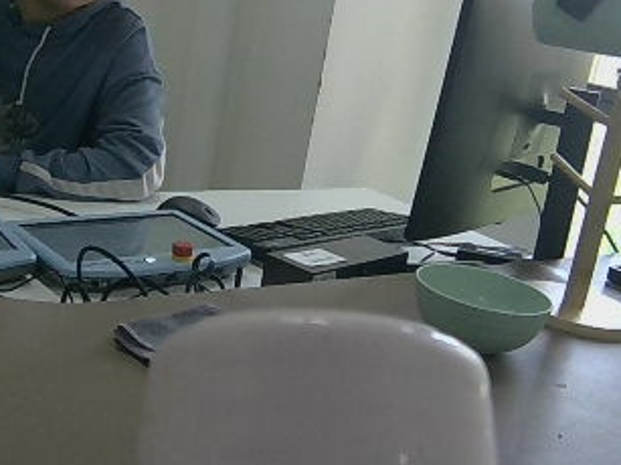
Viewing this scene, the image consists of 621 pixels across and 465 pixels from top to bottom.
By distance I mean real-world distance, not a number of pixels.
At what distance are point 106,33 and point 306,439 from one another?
1.603m

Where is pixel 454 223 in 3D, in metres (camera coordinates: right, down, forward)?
(0.186, -0.012, 1.242)

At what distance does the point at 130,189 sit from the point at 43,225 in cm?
27.2

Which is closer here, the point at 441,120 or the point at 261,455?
the point at 261,455

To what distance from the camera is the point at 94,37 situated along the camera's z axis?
5.357 ft

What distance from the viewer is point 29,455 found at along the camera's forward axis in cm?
59.7

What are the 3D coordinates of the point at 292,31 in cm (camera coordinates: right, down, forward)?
(-5.0, -55.0, 255.5)

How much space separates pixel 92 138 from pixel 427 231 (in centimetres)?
75.0

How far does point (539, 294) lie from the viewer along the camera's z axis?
955mm

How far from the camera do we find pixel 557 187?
131.4 centimetres

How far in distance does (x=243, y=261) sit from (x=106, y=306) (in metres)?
0.464

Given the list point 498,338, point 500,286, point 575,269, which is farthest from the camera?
point 575,269

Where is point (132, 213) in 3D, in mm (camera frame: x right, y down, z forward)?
(-273, -29, 1429)

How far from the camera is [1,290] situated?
109.9 cm

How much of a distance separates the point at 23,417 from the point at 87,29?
1.115 meters

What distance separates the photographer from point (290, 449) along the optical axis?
128 mm

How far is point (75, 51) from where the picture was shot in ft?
5.327

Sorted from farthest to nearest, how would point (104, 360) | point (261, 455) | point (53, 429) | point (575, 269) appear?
1. point (575, 269)
2. point (104, 360)
3. point (53, 429)
4. point (261, 455)

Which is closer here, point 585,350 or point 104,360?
point 104,360

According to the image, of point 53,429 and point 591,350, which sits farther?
point 591,350

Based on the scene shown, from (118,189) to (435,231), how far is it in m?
0.595

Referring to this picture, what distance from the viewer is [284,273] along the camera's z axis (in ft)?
4.059

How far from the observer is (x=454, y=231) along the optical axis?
1.250m
